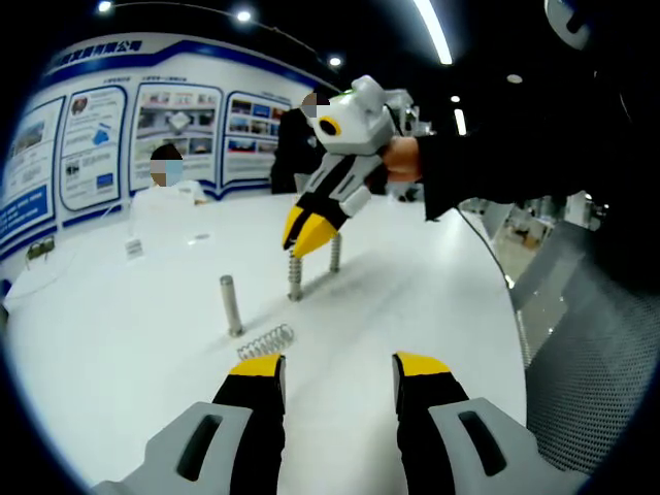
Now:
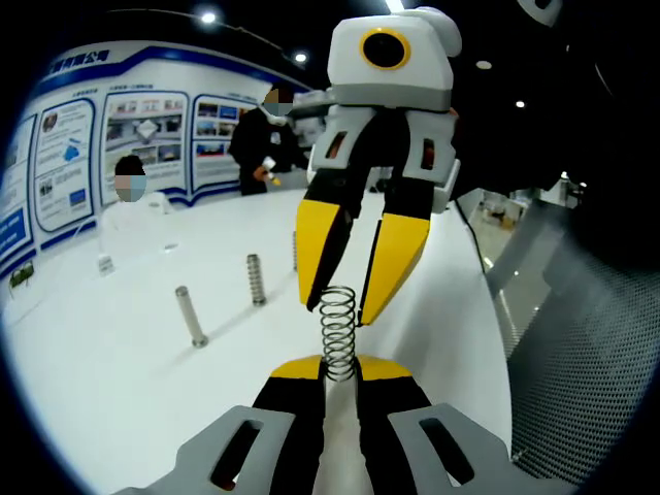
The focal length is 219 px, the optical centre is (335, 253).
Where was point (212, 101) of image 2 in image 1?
[246, 99]
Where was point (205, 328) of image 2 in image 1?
[242, 318]
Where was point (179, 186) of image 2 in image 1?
[209, 179]
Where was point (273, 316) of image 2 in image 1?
[311, 310]
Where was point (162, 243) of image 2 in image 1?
[193, 233]
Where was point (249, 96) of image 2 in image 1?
[282, 96]
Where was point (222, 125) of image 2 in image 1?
[254, 123]
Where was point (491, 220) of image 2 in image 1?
[514, 237]
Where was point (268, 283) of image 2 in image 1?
[305, 280]
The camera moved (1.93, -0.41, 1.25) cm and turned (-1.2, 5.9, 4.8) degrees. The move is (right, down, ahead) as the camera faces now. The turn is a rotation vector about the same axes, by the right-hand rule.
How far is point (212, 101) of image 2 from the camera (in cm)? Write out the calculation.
Match in image 1: (246, 99)
Lens distortion: too large to triangulate
Depth by eye ≈ 165.6 cm
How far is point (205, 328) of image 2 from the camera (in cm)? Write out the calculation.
Match in image 1: (242, 318)
Lens distortion: too large to triangulate
Depth by eye ≈ 18.1 cm
